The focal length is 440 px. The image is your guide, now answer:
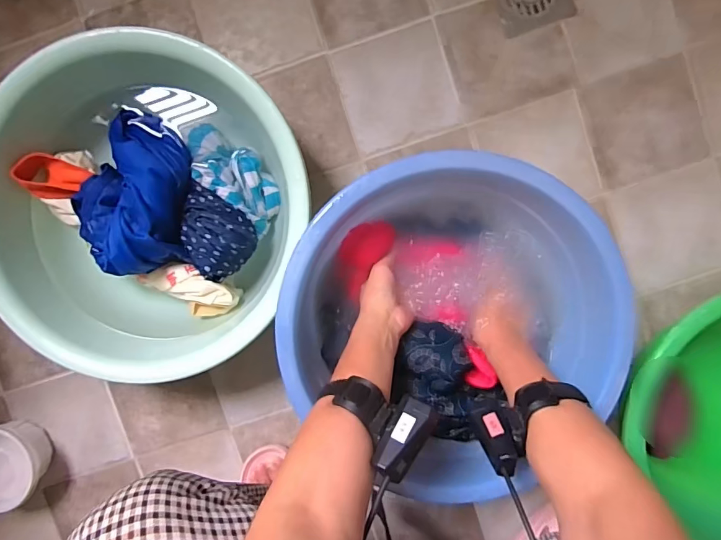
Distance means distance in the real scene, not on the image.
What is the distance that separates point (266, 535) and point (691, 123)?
71.3 cm

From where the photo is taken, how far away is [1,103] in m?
0.457

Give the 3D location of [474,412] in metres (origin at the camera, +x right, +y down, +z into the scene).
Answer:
(0.113, 0.144, 0.450)

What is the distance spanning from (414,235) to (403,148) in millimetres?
141

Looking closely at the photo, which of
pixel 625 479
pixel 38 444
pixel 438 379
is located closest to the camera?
pixel 625 479

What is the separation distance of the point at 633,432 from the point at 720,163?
390mm

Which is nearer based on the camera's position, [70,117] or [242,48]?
[70,117]

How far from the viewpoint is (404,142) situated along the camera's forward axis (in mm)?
613

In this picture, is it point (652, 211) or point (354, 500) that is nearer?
point (354, 500)

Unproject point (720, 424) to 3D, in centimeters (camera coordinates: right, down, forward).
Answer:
(51.2, 22.2, 65.9)

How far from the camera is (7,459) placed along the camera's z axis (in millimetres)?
580

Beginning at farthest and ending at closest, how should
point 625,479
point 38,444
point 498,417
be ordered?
point 38,444 > point 498,417 > point 625,479

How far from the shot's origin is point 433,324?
0.539 metres

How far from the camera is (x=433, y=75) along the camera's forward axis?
0.604m

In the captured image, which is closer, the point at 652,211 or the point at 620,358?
the point at 620,358

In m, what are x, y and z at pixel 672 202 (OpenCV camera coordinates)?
(0.410, -0.088, 0.610)

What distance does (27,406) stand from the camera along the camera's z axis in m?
0.619

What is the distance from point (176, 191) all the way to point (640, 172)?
606 millimetres

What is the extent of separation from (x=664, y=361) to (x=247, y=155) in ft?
1.791

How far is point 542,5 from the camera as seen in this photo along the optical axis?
0.610 metres

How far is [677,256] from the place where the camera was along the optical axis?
62.4 cm

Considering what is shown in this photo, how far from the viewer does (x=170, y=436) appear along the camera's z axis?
62.8cm

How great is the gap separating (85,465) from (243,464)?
0.775ft
